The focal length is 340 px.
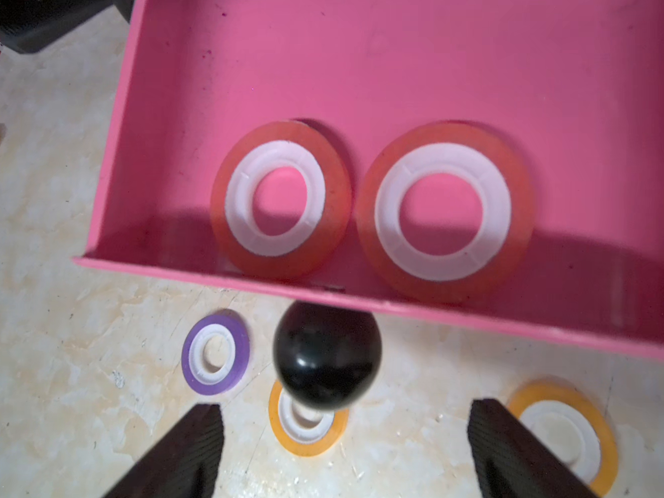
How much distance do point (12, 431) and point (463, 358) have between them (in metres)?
0.39

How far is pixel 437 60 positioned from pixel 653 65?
6.0cm

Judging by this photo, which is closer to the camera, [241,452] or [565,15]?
[565,15]

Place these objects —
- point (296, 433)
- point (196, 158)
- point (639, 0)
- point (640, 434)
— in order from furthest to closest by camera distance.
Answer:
point (296, 433) > point (640, 434) > point (196, 158) > point (639, 0)

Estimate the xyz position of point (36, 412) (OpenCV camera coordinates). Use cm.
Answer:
(-26.0, 13.4, 31.0)

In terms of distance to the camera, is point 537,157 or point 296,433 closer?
point 537,157

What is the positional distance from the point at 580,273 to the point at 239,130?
12.8 cm

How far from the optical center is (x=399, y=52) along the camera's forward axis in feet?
0.39

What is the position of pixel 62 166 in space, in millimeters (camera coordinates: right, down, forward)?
(-306, -89, 388)

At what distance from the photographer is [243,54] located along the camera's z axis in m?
0.14

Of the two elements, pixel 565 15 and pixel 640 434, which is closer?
pixel 565 15

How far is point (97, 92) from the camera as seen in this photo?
1.328 ft

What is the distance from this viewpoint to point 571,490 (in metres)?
0.07

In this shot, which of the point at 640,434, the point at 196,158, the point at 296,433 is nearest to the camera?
the point at 196,158

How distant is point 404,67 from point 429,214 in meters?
0.05

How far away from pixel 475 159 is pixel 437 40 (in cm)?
4.5

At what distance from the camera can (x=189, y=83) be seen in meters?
0.14

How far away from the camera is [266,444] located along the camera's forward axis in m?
0.24

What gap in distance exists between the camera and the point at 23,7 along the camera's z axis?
0.15 m

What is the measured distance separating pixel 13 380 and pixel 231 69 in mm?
366

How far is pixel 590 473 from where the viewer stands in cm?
18.1

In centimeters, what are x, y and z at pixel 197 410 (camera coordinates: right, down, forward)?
(-3.6, 4.1, 9.5)

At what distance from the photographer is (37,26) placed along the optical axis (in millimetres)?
151
